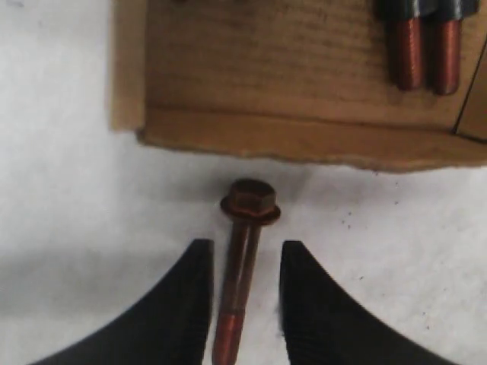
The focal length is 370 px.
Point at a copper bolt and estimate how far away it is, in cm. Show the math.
Pixel: (449, 30)
Edges: (446, 94), (448, 21)
Size in pixels = sqrt((448 - 446)**2 + (94 - 21)**2) = 73 px
True size ~ 2.6 cm
Depth = focal length * true size / size in pixels = 370 * 2.6 / 73 = 13.2 cm
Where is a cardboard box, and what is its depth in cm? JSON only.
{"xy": [279, 79], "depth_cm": 12.5}
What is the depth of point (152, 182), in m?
0.12
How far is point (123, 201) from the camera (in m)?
0.12
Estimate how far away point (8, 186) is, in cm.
10.5
